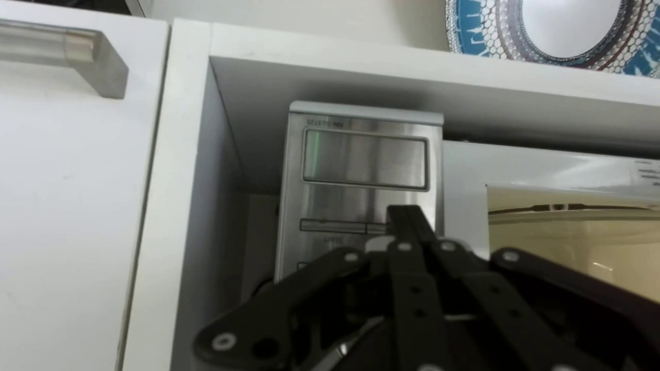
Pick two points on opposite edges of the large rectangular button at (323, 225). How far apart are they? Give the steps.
Actual span: about 3.4 cm
Edges: (300, 224), (366, 228)
Span in pixels = sqrt((366 - 300)^2 + (228 - 224)^2) = 66 px
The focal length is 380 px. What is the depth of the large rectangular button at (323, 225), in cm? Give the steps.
Depth = focal length * actual span / span in pixels = 380 * 3.4 / 66 = 19.6 cm
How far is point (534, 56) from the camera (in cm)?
59.2
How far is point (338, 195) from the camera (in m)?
0.20
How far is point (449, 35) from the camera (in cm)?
57.0
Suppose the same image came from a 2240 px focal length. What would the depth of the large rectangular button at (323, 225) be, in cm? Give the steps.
Depth = focal length * actual span / span in pixels = 2240 * 3.4 / 66 = 115.4 cm
